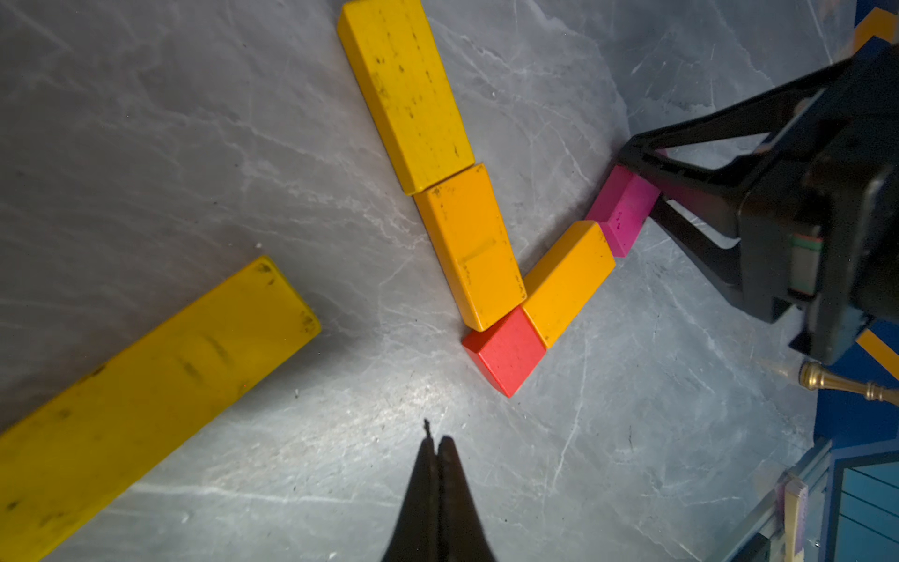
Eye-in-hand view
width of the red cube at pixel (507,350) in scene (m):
0.033
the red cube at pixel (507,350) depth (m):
0.145
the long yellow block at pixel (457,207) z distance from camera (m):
0.125
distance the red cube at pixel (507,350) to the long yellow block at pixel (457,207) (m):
0.065
